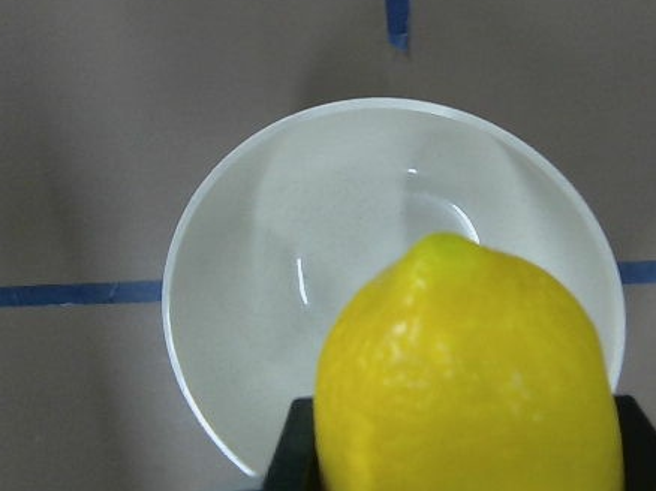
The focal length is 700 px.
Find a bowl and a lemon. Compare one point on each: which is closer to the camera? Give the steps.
Bowl: at (322, 199), depth ≈ 28.5 cm
Lemon: at (465, 413), depth ≈ 11.9 cm
Depths: 11.9 < 28.5
Answer: lemon
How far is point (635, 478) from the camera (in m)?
0.128
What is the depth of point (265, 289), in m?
0.283
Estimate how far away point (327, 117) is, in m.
0.223
